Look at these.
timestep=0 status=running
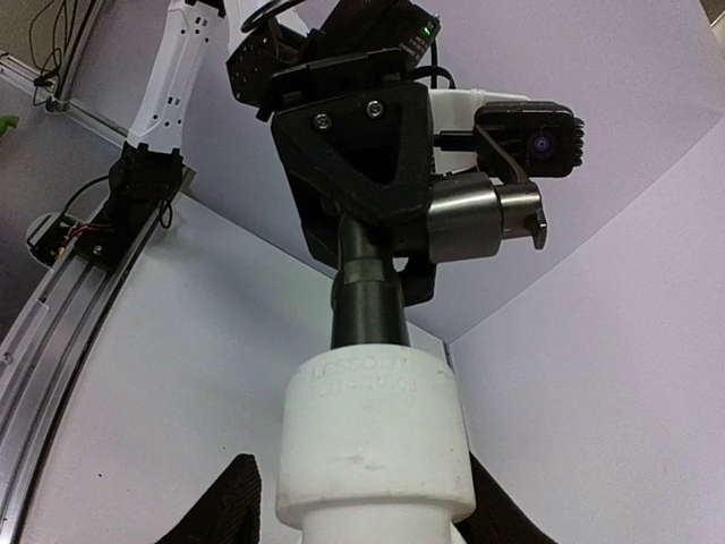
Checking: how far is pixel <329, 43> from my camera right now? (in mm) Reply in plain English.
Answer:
About 221 mm from the camera.
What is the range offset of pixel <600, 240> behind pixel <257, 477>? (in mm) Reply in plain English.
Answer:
Depth difference is 687 mm.
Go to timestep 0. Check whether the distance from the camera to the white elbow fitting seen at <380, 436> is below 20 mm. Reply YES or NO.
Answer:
NO
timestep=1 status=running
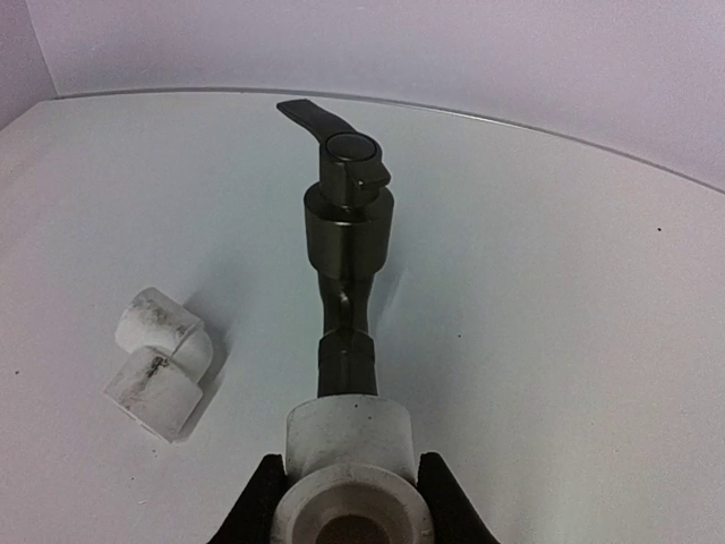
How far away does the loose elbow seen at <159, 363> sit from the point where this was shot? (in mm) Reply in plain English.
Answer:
Looks like 145 mm.
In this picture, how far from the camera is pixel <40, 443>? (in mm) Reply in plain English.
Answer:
Looks like 148 mm.
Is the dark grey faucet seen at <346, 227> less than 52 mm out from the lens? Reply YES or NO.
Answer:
NO
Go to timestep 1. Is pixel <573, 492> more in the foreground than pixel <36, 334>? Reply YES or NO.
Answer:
YES
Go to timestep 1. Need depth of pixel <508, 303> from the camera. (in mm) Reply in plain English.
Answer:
205 mm or so.
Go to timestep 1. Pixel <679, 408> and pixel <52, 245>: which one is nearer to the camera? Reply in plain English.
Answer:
Pixel <679, 408> is in front.
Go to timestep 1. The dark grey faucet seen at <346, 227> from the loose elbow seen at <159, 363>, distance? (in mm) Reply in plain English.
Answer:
Looks like 97 mm.
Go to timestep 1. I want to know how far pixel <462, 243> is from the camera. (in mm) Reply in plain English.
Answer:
Roughly 237 mm from the viewpoint.
